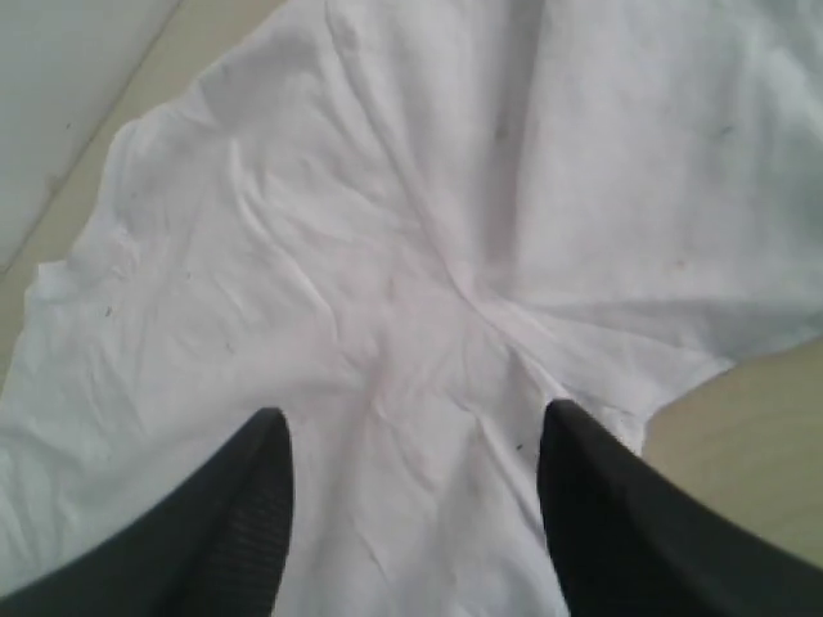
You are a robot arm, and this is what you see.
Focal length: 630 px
fingers to the wrinkled white T-shirt at pixel (x=387, y=257) forward along the approach axis - 0.134 meters
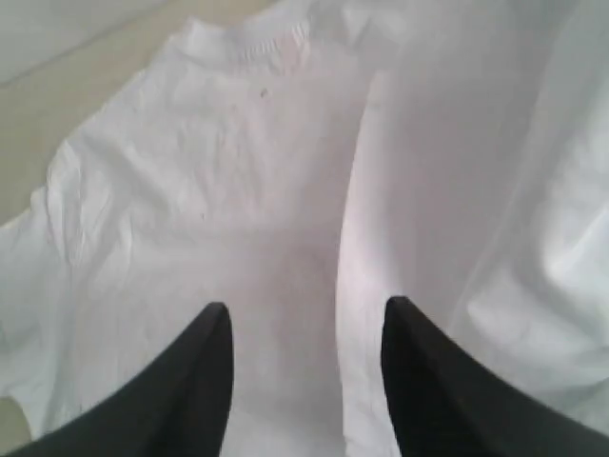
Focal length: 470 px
fingers to the T-shirt at pixel (x=239, y=171) forward along the approach axis - 0.169 meters
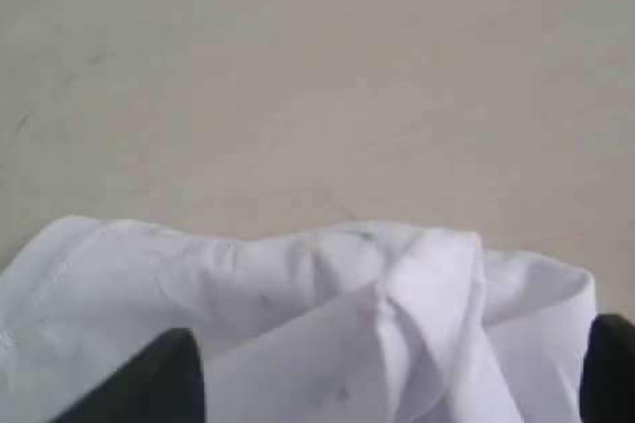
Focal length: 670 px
fingers to the T-shirt at pixel (x=403, y=302) forward along the approach axis - 0.043 meters
